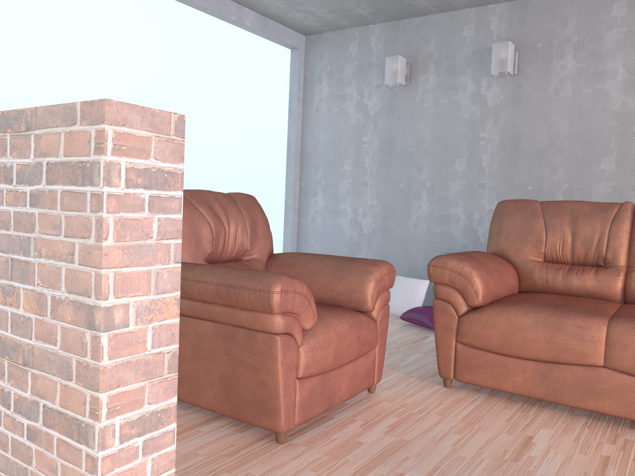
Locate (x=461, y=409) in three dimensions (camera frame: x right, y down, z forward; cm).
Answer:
(64, 76, 243)

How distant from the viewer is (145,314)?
116 cm

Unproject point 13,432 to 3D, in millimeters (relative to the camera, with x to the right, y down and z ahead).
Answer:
(-702, 451, 1272)

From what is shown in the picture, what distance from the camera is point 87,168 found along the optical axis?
1.09 meters

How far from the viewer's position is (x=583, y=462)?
1.95 meters

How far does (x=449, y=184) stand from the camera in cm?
446

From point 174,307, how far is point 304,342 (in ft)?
2.91

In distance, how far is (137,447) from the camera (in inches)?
45.9

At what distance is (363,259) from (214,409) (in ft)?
3.17

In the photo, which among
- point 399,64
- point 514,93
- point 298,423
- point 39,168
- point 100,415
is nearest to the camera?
point 100,415

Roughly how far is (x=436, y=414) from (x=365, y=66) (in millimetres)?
3402

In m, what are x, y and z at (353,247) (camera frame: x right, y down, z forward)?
(0.33, 0.09, 4.98)

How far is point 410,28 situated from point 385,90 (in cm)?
53

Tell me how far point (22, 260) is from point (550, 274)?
8.50 feet

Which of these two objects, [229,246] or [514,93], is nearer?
[229,246]

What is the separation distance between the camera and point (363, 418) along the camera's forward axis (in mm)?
2276

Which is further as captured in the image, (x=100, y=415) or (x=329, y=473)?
(x=329, y=473)

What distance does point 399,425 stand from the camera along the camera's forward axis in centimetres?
221

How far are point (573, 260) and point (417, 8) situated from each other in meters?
2.46

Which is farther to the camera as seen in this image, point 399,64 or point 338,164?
point 338,164

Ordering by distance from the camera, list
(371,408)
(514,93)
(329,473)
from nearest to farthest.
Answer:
(329,473), (371,408), (514,93)

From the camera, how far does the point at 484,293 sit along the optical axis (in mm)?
2590

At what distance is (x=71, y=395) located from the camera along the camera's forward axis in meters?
1.14
